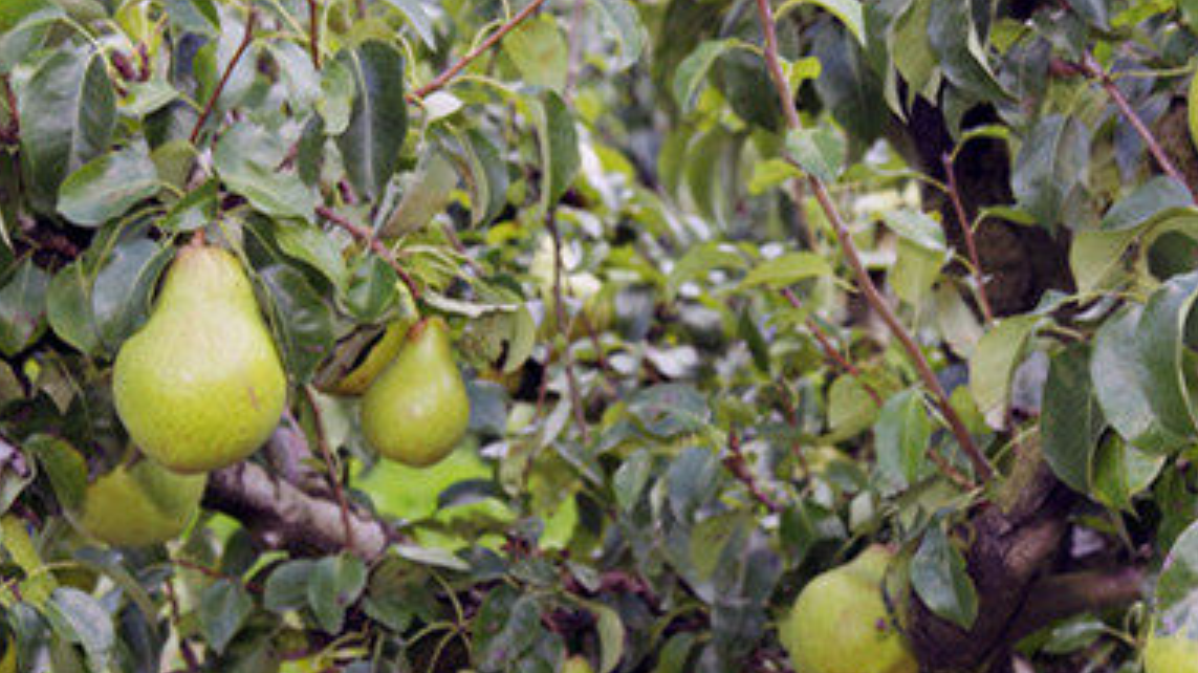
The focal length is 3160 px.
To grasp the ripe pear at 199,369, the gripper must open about 0.07 m.
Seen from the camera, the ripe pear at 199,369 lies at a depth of 1.28 m.
